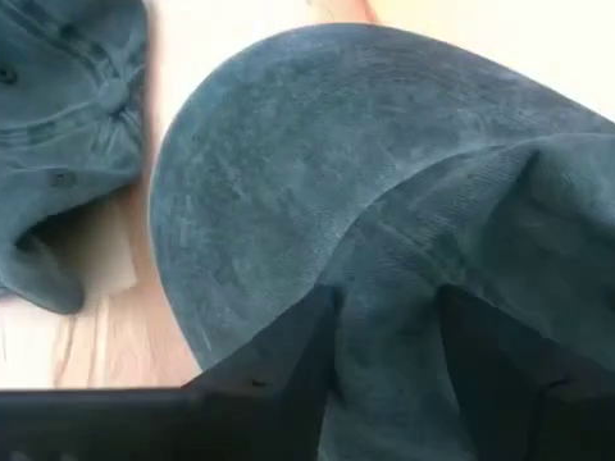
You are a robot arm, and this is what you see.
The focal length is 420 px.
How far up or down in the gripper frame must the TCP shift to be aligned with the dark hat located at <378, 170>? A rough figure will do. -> up by 0.03 m
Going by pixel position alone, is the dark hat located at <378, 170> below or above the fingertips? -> above
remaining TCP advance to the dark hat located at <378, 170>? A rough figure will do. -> 0.02 m
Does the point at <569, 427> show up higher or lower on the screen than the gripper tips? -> lower
